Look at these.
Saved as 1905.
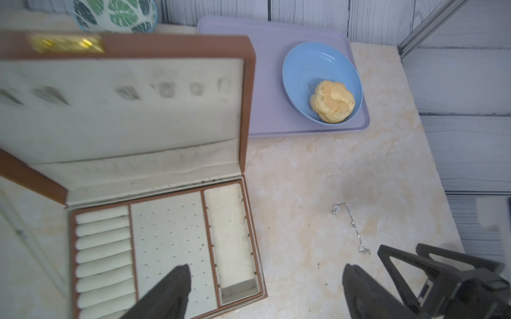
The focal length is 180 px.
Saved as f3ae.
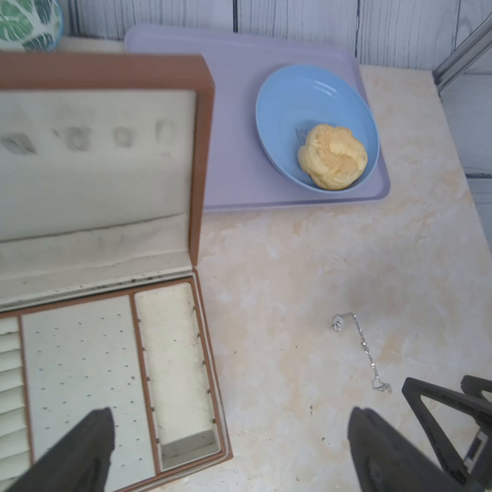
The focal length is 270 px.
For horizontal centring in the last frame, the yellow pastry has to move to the left.
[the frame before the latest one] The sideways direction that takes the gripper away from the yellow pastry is left.
